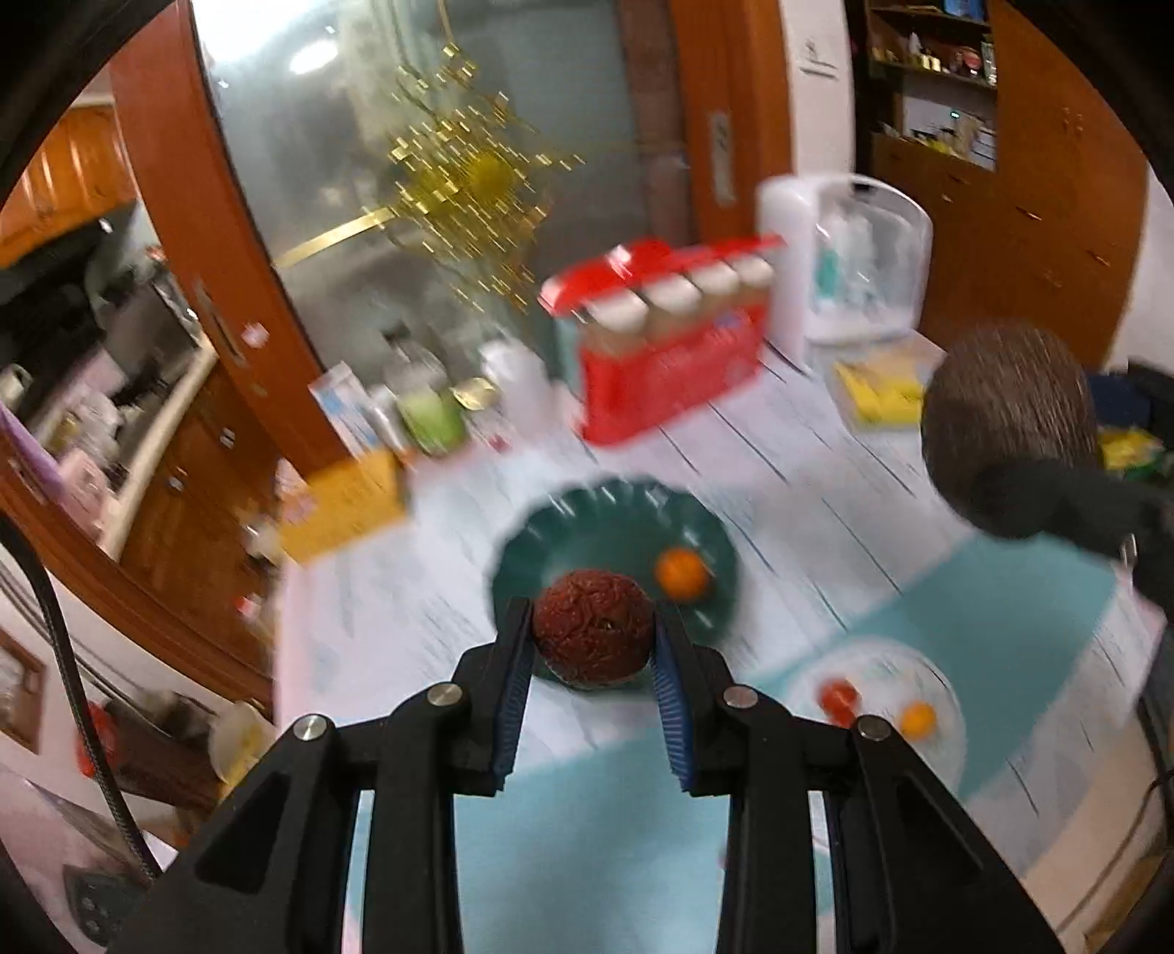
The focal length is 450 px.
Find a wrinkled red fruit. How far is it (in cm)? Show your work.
Location: (593, 617)
Endpoints: (533, 628), (653, 628)
Apparent size = 653 - 533 = 120 px
True size ~ 2.9 cm
Distance = focal length * true size / apparent size = 450 * 2.9 / 120 = 10.9 cm
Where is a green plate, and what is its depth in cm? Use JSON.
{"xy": [617, 525], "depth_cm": 48.1}
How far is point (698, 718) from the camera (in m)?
0.07
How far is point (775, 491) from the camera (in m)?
0.48
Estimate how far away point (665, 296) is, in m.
0.44
